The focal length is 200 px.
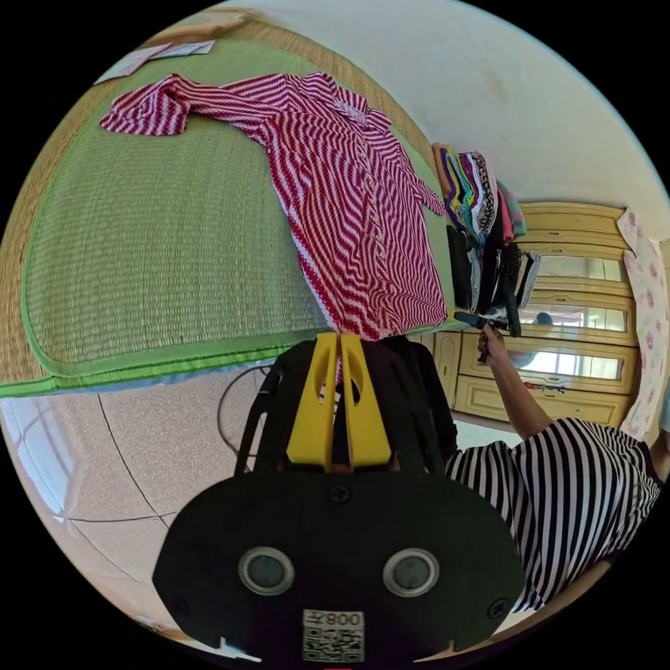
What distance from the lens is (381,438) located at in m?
0.066

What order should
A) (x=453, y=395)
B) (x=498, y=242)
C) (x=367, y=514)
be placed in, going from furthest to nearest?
(x=453, y=395) → (x=498, y=242) → (x=367, y=514)

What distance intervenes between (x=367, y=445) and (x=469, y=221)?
1.197 m

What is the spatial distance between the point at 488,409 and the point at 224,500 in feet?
6.409

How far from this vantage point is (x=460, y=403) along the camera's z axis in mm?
1534

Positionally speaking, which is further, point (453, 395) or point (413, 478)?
point (453, 395)

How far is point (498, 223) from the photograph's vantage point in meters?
0.845

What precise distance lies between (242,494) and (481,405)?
193.9 cm

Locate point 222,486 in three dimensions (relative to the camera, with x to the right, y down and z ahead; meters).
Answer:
(-0.035, 0.045, 0.045)

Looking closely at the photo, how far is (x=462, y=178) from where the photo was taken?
2.220ft

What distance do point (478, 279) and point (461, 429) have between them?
1311 mm

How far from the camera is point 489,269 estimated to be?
0.966 metres

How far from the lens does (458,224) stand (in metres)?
0.875

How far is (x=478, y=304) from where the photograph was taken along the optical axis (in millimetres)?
1035

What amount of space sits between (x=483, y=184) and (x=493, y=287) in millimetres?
603

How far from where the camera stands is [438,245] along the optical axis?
652 millimetres

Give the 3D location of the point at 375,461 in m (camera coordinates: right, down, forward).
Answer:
(0.014, 0.043, 0.059)

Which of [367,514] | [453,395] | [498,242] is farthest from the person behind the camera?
[453,395]

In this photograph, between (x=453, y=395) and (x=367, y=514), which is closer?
(x=367, y=514)

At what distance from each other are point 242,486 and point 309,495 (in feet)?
0.067

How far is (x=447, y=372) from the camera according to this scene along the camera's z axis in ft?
5.309

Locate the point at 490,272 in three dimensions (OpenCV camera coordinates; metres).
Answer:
(0.936, -0.385, 0.964)

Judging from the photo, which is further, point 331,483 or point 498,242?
point 498,242
